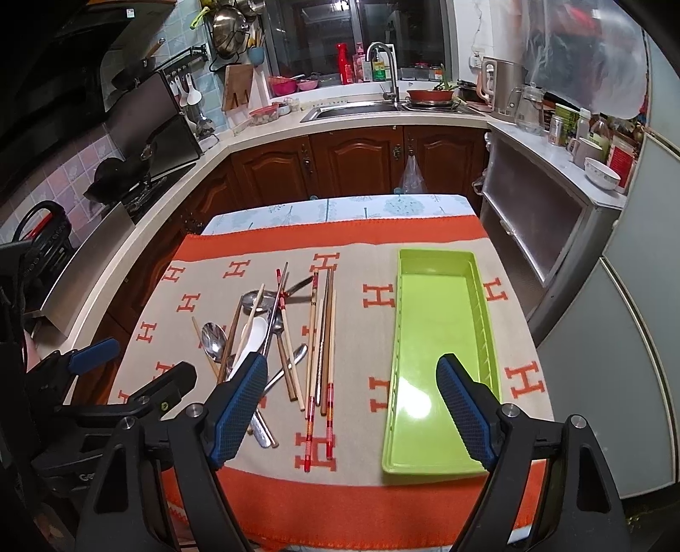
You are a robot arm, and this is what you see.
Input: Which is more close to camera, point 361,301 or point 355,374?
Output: Point 355,374.
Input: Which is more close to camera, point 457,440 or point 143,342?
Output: Point 457,440.
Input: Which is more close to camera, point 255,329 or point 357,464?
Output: Point 357,464.
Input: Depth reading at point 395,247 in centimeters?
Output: 45.0 cm.
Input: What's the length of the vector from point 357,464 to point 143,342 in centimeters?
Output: 42.6 cm.
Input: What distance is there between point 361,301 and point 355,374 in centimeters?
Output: 11.4 cm.
